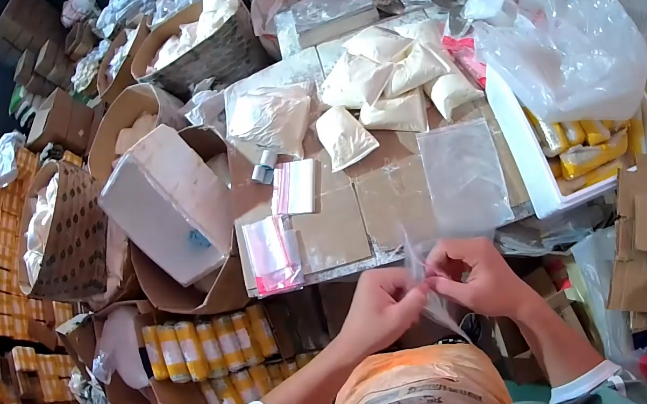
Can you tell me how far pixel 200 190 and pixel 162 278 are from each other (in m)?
0.459

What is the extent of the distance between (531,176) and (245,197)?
2.983 ft

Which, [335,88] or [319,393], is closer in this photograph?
[319,393]

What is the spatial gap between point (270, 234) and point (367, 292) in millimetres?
752

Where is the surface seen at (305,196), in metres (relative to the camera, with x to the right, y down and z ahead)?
(-0.055, -0.017, 1.045)

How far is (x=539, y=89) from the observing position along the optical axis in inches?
23.07

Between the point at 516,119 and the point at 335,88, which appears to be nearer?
the point at 516,119

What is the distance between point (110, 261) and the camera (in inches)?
50.16

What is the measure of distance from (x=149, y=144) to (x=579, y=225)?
1508 millimetres

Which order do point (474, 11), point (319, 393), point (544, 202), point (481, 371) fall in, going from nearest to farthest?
point (319, 393) < point (481, 371) < point (544, 202) < point (474, 11)

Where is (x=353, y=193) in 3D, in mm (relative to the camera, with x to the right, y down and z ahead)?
(94, -27, 1017)

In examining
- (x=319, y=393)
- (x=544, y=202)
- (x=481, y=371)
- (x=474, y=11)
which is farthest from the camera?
(x=474, y=11)

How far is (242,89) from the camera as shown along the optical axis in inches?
50.43

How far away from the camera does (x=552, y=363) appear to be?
30.6 centimetres

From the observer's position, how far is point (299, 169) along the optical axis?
106.7 cm

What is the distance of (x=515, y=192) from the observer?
0.825 meters

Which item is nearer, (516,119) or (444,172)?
(516,119)

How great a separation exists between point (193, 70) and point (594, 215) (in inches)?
79.21

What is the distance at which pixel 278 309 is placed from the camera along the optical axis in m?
1.571

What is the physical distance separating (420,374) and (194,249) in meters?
1.162

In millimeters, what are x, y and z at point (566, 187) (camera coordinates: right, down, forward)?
(610, -26, 671)

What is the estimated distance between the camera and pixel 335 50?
45.51 inches

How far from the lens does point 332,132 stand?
3.340 feet
